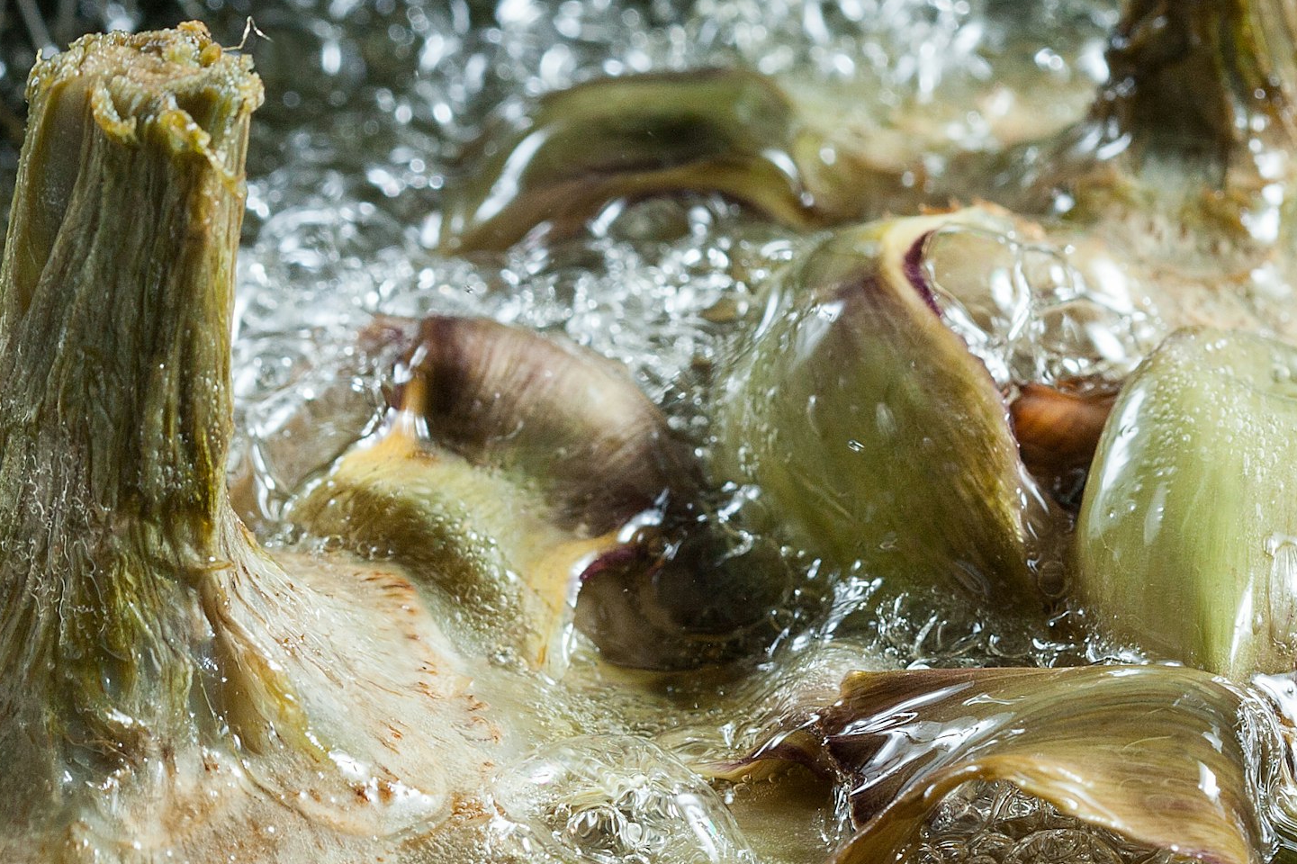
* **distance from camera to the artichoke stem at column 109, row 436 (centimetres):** 35
